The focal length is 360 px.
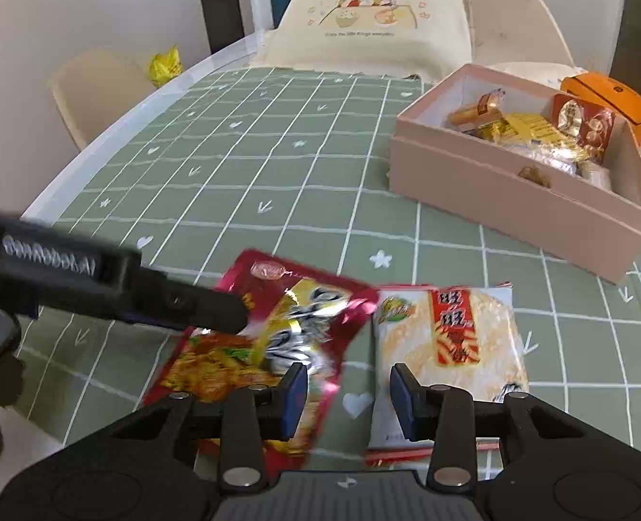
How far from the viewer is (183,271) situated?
244 mm

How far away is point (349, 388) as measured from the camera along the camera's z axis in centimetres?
17.4

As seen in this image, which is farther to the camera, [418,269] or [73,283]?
[418,269]

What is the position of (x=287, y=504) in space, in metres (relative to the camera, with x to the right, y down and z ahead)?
(-0.006, 0.039, 0.047)

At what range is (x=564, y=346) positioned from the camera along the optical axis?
0.563 ft

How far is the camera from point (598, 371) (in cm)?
15.6

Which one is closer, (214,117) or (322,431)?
(322,431)

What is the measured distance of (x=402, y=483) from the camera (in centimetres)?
5.1

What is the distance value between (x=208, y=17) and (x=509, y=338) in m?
3.483

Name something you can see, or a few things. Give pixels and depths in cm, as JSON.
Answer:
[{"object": "red snack packet", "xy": [266, 333], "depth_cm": 17.6}, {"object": "orange carton", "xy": [629, 108], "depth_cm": 26.5}, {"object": "green checked tablecloth", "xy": [247, 156], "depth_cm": 34.4}, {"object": "white rice-cracker packet", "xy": [447, 343], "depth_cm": 16.4}, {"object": "pink box", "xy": [509, 204], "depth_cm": 21.8}]

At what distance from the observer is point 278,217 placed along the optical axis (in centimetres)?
27.1

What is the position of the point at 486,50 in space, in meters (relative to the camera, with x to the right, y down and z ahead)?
(0.240, -0.324, 0.426)

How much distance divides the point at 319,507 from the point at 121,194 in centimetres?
37.1

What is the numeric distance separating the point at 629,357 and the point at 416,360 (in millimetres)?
149

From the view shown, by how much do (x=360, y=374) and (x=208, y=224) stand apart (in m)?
0.172

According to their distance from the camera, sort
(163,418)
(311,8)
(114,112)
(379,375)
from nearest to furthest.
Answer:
(163,418) < (379,375) < (311,8) < (114,112)

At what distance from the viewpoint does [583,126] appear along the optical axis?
10.87 inches

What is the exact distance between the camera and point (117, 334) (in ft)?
0.694
